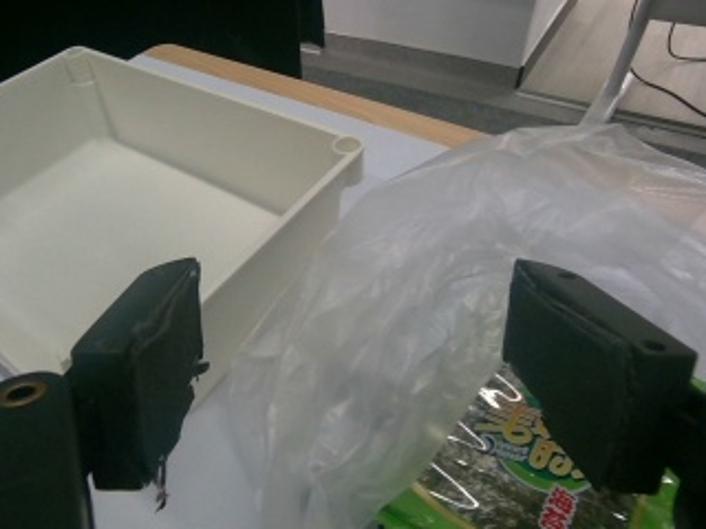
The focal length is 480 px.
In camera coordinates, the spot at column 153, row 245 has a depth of 0.339 m.
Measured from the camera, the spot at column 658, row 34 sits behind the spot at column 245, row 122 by 1.441 m.
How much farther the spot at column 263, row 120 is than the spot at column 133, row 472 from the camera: 0.246 m.
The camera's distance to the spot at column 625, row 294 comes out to 0.279 m.
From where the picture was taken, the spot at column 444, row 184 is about 0.263 m away.
